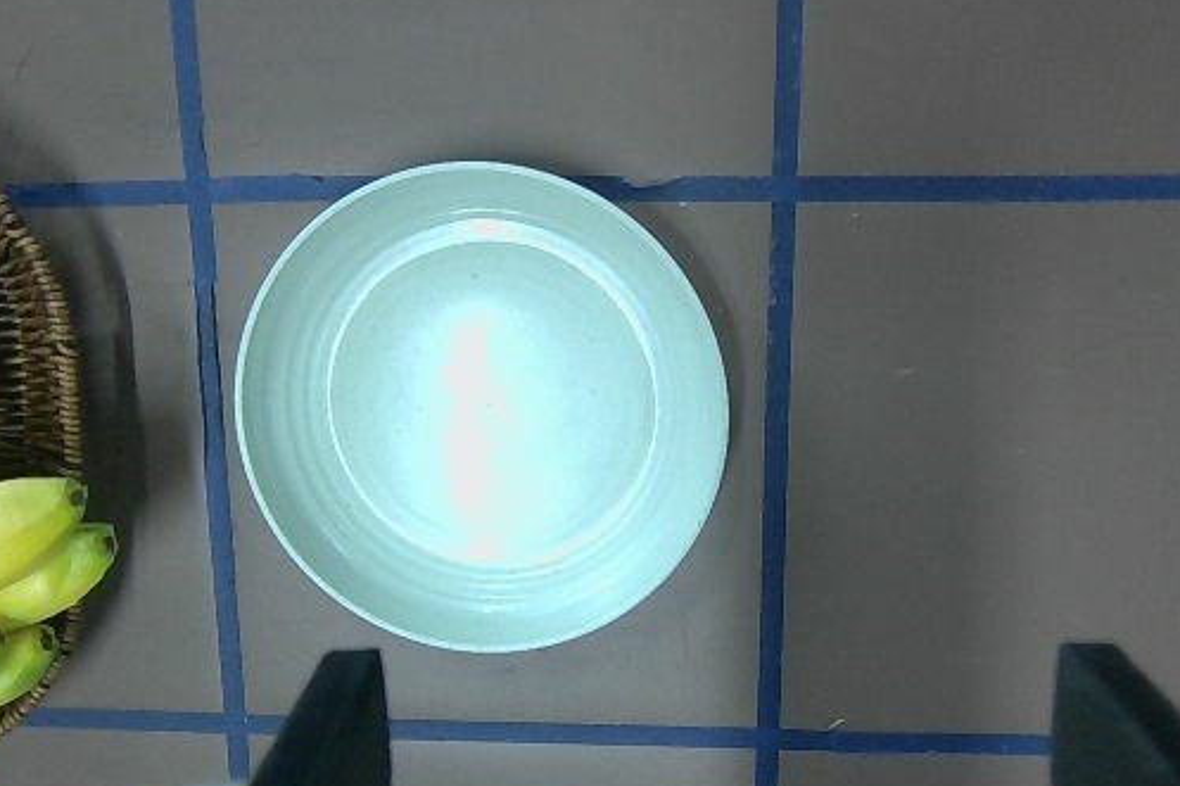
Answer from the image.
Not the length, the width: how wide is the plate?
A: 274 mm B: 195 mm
B
